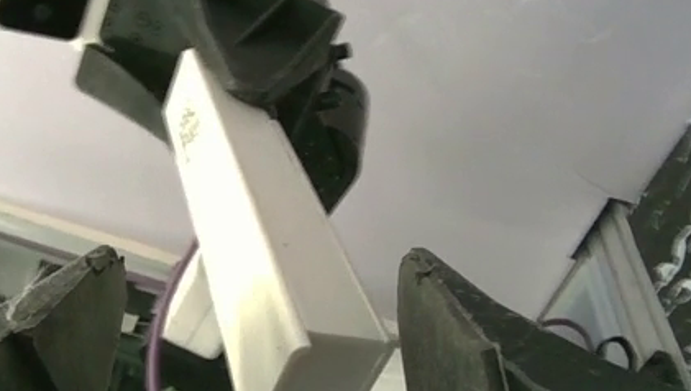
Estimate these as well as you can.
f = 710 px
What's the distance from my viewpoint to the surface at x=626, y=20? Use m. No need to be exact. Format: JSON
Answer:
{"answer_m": 0.72}
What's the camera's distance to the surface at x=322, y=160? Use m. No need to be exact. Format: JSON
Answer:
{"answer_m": 0.41}
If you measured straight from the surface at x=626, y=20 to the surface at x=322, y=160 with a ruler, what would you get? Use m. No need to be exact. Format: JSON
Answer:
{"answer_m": 0.46}
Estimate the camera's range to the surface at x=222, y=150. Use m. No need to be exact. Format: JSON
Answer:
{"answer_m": 0.20}
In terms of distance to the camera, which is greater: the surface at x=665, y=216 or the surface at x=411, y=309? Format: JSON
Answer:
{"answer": "surface at x=665, y=216"}
